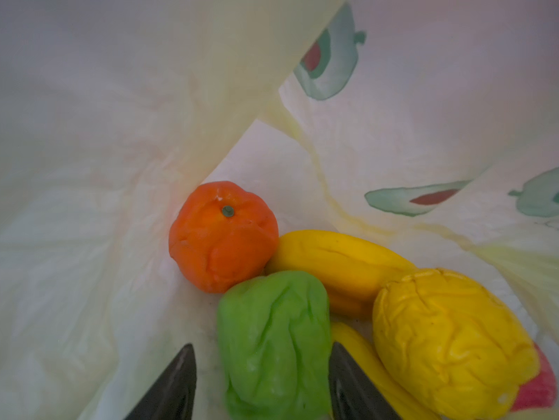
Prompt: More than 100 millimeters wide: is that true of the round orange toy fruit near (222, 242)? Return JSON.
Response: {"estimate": false}

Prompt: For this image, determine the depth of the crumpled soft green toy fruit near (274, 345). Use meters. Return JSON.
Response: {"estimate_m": 0.112}

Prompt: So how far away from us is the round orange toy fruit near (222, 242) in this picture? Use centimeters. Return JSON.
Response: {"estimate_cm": 13.9}

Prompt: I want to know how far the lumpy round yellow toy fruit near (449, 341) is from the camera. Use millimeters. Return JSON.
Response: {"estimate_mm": 105}

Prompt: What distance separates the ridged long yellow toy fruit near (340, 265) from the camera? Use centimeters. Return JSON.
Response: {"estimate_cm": 16.6}

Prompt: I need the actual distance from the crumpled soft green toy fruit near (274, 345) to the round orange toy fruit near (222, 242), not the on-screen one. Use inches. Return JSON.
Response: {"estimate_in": 2.3}

